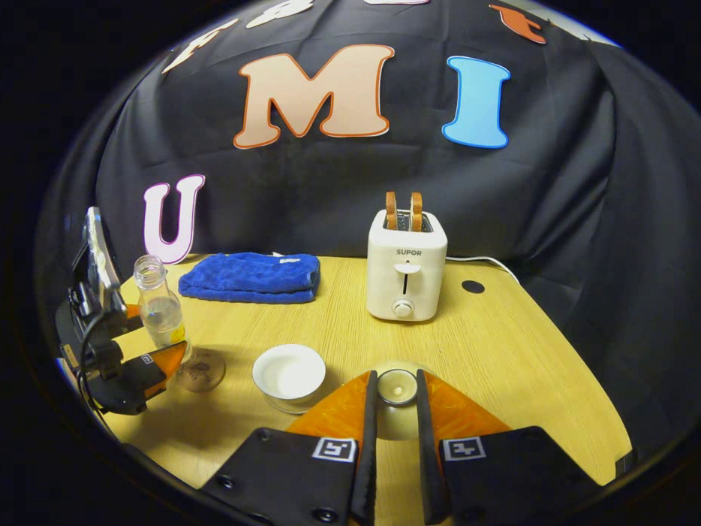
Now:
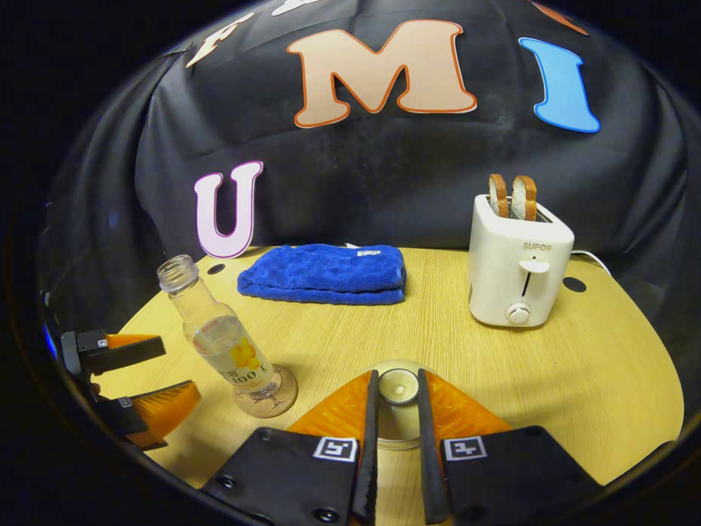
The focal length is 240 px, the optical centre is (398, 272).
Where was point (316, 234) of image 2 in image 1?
[247, 242]
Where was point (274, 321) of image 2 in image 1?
[208, 317]
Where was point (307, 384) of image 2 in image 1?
[232, 365]
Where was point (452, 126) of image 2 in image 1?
[366, 147]
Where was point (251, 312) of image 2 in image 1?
[190, 310]
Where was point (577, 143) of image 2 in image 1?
[482, 158]
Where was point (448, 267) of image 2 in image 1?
[357, 272]
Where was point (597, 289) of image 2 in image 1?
[496, 291]
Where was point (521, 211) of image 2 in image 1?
[409, 223]
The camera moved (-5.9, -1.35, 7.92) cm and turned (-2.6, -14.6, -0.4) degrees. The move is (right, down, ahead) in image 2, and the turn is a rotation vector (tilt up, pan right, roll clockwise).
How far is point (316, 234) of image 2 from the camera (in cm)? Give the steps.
Same point in image 1: (247, 242)
Lens distortion: too large to triangulate
Estimated depth ~ 59.9 cm
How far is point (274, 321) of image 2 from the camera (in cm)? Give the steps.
Same point in image 1: (208, 317)
Lens distortion: too large to triangulate
Estimated depth ~ 36.5 cm
